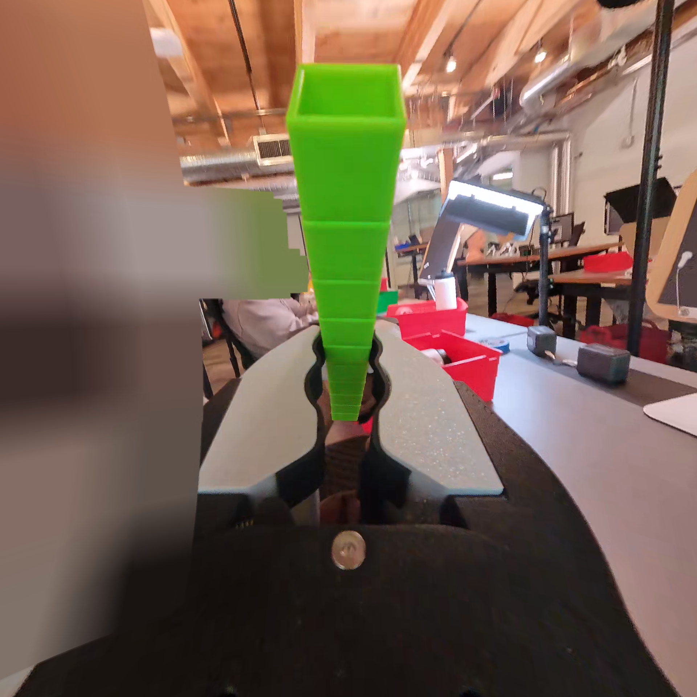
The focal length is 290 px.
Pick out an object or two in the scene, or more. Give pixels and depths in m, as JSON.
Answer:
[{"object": "bright green stepped tower", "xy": [345, 181], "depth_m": 0.058}, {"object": "grey bench", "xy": [588, 445], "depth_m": 0.421}]

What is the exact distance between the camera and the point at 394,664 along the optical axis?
39 mm

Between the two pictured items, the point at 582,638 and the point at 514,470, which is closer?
the point at 582,638

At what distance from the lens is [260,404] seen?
8.4 centimetres

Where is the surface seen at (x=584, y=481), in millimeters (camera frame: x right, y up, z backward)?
(291, -165, -361)

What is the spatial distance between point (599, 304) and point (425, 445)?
2.87m

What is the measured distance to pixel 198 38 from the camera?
119.39 inches

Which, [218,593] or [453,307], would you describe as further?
[453,307]

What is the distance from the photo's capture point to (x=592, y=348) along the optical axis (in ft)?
1.96

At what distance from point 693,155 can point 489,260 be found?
10.574 ft

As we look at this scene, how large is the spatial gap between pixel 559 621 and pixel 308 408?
0.06m

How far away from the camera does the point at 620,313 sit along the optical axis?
7.775 feet

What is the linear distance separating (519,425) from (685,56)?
5.82m

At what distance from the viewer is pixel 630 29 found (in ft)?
8.49

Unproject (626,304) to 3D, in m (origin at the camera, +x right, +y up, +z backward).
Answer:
(2.186, 0.344, -2.297)

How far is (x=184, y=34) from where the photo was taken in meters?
2.95

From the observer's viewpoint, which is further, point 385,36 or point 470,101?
point 470,101

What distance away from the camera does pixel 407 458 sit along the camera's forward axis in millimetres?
70
